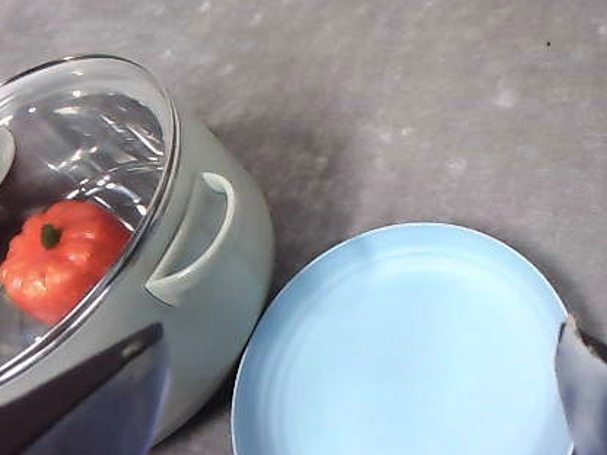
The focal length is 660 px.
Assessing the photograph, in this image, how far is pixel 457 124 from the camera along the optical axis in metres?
0.47

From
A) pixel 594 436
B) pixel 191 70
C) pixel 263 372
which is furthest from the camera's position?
pixel 191 70

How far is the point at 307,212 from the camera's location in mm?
489

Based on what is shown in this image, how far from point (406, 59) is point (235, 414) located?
1.014 feet

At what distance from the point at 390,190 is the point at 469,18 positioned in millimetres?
172

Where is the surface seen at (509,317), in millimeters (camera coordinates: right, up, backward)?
(119, -52, -372)

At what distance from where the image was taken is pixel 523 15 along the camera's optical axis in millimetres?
501

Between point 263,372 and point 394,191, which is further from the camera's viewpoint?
point 394,191

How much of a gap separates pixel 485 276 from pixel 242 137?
26.0cm

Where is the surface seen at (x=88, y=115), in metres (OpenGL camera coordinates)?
(-0.145, 0.076, -0.460)

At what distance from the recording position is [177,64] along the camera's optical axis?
664mm

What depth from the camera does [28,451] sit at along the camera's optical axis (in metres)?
0.09

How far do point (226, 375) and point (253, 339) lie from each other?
2.7 cm

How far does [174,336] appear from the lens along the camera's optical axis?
0.37m

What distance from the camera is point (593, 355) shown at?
0.11m

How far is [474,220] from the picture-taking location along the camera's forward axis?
0.42m

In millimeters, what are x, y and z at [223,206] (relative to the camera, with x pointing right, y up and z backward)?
(-45, 12, -379)

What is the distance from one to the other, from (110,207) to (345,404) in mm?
239

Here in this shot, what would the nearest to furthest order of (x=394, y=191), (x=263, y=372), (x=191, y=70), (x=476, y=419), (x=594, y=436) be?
(x=594, y=436)
(x=476, y=419)
(x=263, y=372)
(x=394, y=191)
(x=191, y=70)

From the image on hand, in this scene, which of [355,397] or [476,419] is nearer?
[476,419]

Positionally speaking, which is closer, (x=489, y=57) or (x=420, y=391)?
(x=420, y=391)

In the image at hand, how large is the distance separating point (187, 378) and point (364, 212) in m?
0.17

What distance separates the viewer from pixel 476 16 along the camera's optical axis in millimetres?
522
